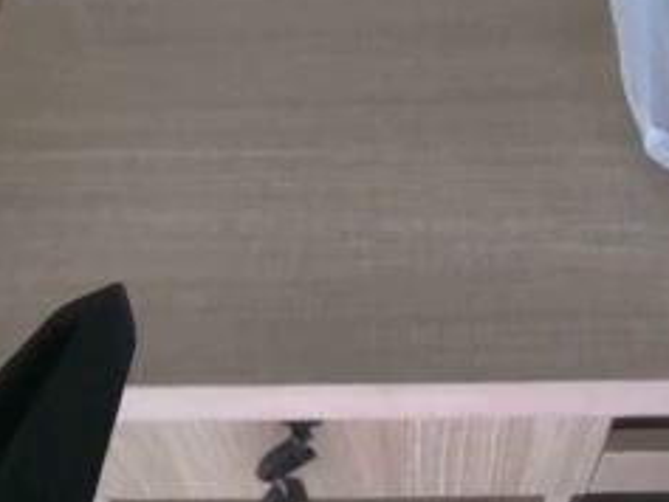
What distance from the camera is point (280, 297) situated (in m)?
0.40

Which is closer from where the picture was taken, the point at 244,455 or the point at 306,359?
the point at 306,359

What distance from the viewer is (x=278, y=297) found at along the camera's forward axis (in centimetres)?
39.5

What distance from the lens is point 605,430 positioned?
41.9 centimetres

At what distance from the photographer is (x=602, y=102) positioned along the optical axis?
45.8cm

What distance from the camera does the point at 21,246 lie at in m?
0.42

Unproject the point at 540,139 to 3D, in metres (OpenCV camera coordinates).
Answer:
(0.097, -0.052, 0.445)

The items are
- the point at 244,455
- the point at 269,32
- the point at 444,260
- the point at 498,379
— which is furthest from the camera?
the point at 269,32

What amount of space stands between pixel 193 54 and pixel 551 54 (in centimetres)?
18.2

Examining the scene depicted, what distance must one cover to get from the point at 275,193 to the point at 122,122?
90 millimetres

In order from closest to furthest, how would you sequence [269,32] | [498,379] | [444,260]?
[498,379] → [444,260] → [269,32]

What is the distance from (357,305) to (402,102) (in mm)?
124

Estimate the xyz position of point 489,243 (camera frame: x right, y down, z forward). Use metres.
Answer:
(0.067, -0.002, 0.407)

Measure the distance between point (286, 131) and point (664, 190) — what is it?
0.18 meters

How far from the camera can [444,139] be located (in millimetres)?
448

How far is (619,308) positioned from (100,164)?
9.63 inches

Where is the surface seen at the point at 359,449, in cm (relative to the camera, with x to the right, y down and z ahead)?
(1.1, 9.5, 43.6)

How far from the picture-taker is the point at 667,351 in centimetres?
36.6

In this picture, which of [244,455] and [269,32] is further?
[269,32]

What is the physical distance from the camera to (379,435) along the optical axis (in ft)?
1.40

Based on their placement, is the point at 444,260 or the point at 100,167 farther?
the point at 100,167

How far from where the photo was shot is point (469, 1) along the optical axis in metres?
0.51

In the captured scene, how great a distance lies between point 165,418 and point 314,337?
0.227 ft
